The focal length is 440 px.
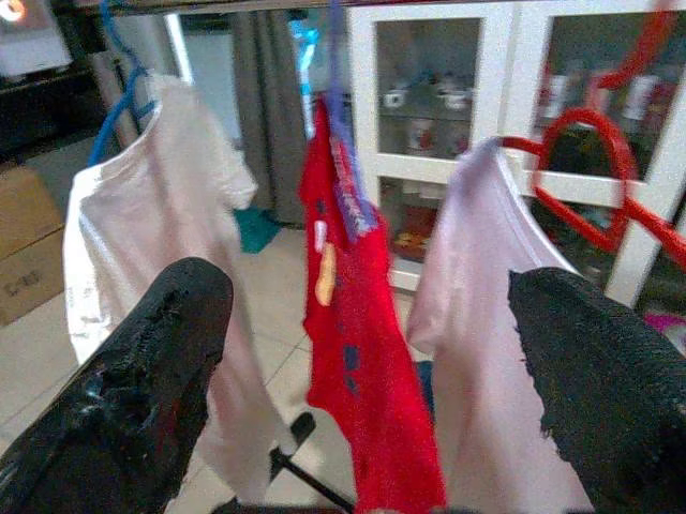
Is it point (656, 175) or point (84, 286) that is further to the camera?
point (656, 175)

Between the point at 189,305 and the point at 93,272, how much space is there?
0.389 meters

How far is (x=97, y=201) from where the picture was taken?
41.8 centimetres

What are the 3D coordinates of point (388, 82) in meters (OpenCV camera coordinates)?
(0.115, -0.423, 1.078)

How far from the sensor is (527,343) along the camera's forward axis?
0.320 ft

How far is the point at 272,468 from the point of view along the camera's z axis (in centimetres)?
93.4

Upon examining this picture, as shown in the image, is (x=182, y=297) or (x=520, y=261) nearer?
(x=182, y=297)

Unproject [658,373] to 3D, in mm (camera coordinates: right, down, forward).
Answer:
(46, 18, 63)

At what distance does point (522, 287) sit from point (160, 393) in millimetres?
75

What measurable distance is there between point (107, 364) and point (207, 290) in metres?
0.026

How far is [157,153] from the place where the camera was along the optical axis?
48.2cm

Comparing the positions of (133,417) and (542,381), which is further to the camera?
(542,381)

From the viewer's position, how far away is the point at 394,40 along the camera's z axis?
1.006 meters

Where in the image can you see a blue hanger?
(113,115)

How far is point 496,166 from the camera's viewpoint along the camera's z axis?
375 millimetres

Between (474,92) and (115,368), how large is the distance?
3.494ft

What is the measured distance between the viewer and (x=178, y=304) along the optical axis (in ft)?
0.261

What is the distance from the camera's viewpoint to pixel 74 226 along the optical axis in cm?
40.9
